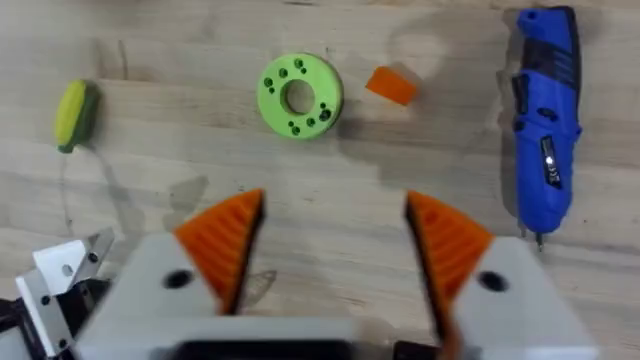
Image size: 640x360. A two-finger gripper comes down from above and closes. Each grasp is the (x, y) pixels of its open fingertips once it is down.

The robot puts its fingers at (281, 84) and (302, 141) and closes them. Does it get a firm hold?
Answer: No

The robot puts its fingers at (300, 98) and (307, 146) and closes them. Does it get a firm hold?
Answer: Yes

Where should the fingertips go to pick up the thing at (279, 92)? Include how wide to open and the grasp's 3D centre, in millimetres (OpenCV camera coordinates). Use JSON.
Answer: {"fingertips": [[284, 46], [301, 94]], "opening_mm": 52, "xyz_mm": [-33, -109, 384]}

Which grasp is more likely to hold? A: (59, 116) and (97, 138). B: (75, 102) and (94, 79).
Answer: A

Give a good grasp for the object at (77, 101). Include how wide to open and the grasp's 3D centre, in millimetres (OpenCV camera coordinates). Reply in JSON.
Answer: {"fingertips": [[56, 95], [96, 157]], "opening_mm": 86, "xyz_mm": [-306, -60, 451]}

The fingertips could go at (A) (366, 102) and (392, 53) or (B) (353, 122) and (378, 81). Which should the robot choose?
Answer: A

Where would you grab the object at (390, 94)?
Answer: [[380, 106], [407, 64]]

